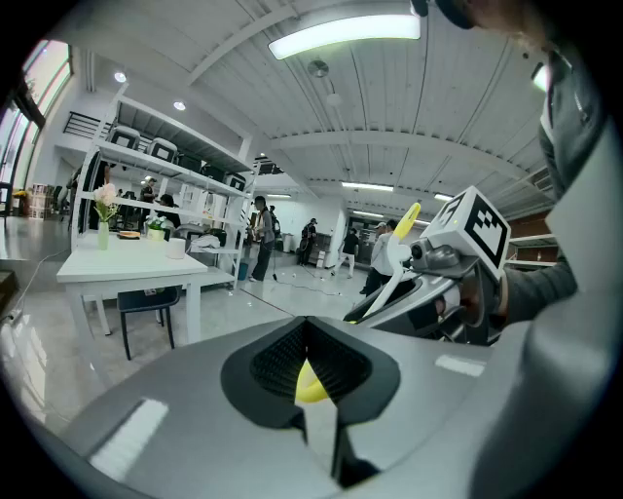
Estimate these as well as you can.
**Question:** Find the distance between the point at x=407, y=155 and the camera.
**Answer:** 215.8 centimetres

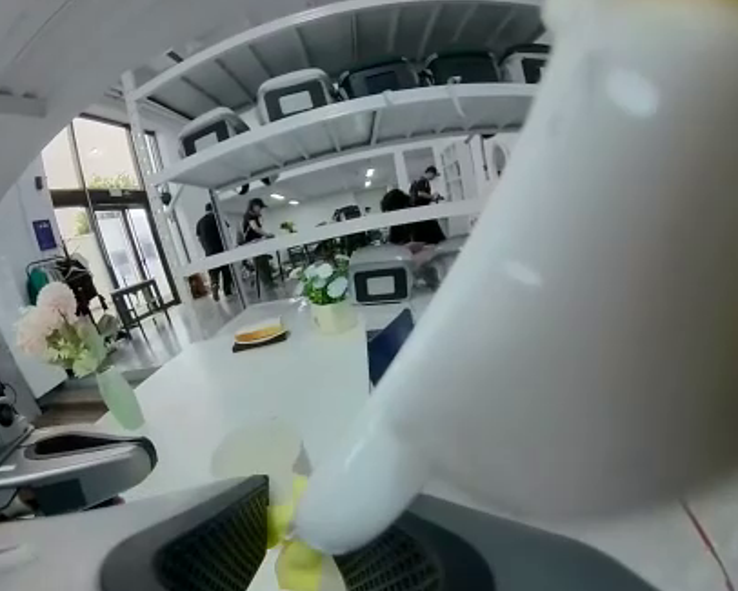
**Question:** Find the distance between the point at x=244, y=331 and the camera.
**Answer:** 65.9 centimetres

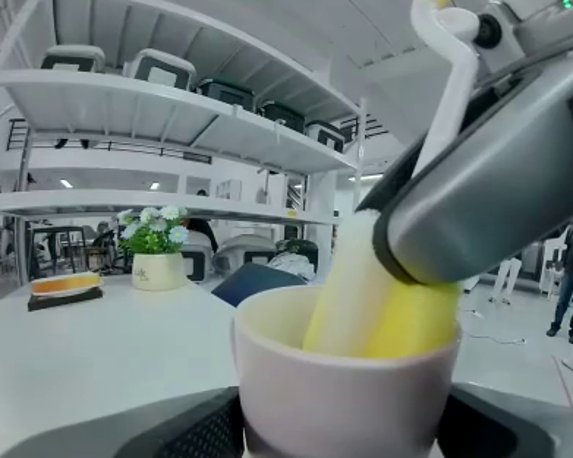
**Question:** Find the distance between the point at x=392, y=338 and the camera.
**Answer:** 4.9 centimetres

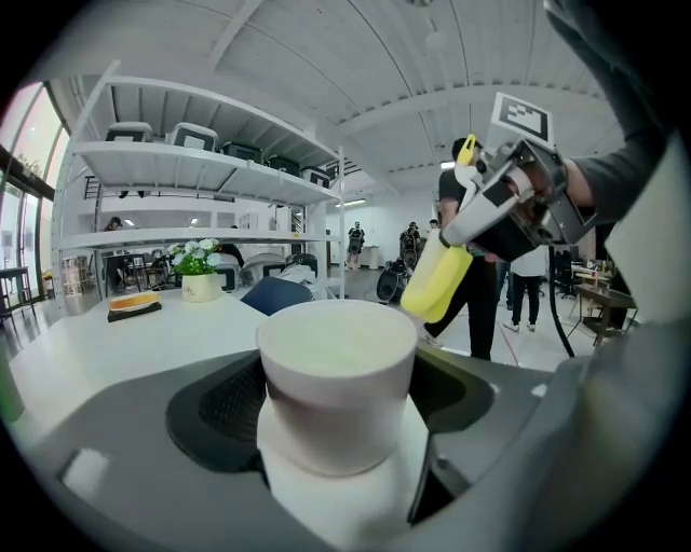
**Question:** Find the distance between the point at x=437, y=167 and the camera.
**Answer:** 287.8 centimetres

